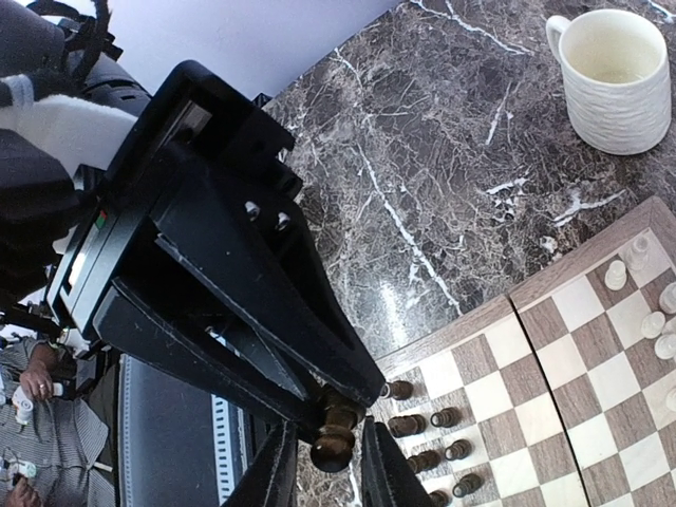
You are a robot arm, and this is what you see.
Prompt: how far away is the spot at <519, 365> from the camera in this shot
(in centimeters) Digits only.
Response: 22.4

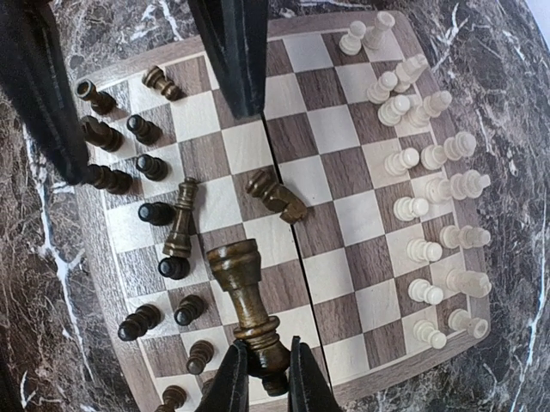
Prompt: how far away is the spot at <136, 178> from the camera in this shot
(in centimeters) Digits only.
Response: 18.4

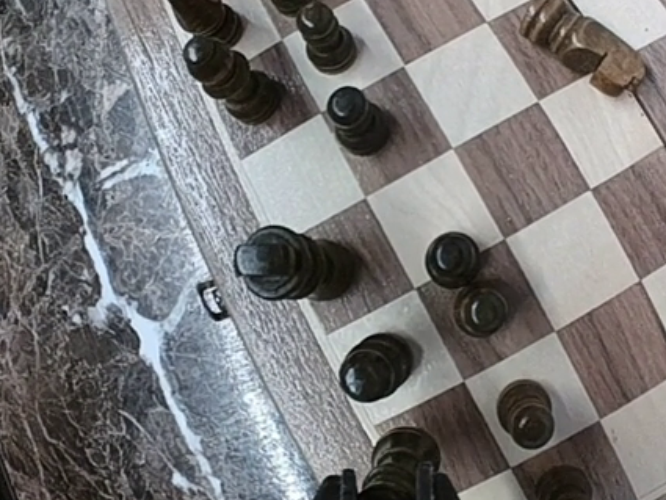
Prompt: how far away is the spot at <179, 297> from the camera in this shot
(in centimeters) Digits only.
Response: 19.8

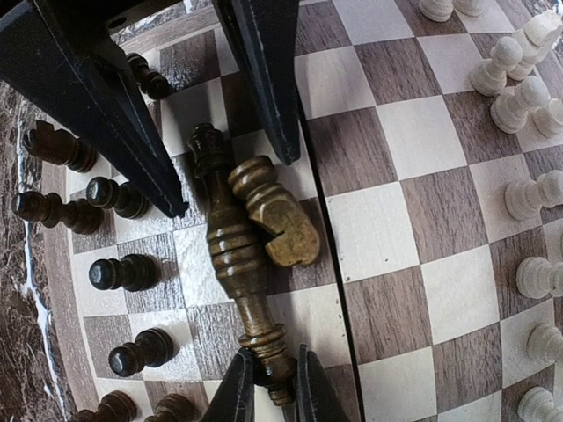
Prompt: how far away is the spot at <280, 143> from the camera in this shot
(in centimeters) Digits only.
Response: 8.8

